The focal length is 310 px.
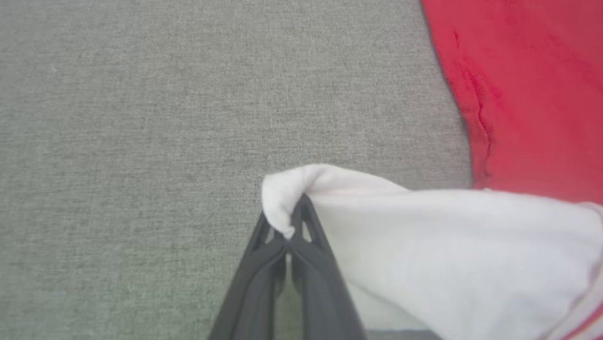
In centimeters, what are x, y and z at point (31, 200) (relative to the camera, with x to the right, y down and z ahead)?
(-11.8, 1.3, 13.0)

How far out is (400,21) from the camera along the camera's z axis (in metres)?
0.202

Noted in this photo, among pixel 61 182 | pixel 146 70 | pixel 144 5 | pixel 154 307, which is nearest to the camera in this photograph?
pixel 154 307

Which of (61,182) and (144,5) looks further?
(144,5)

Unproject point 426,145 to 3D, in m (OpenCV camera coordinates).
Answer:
(0.062, -0.012, 0.153)

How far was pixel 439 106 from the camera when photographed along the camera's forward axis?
0.543 ft

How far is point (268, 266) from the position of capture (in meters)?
0.072

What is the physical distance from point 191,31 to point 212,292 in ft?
0.502

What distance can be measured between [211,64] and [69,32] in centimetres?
9.7

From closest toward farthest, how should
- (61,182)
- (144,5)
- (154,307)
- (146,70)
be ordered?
1. (154,307)
2. (61,182)
3. (146,70)
4. (144,5)

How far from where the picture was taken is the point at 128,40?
0.599 feet

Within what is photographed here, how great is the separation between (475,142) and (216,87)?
13.6 centimetres

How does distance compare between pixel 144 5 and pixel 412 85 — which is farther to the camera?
pixel 144 5

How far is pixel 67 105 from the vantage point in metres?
0.156

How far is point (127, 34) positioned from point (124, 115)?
65mm

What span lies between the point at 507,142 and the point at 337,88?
9.1cm

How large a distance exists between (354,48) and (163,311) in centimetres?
16.8

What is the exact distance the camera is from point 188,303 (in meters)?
0.115

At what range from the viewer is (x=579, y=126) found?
6.36 inches

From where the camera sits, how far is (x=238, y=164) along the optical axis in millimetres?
142

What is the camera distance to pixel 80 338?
0.351 ft

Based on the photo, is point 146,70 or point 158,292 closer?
point 158,292

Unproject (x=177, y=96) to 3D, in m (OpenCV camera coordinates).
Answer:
(-0.064, -0.038, 0.161)
